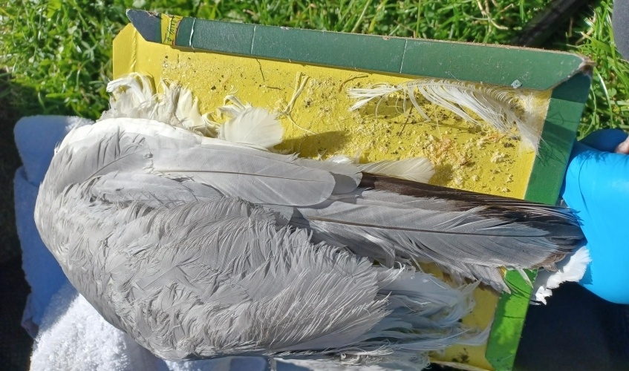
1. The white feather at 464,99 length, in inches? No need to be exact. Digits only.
4
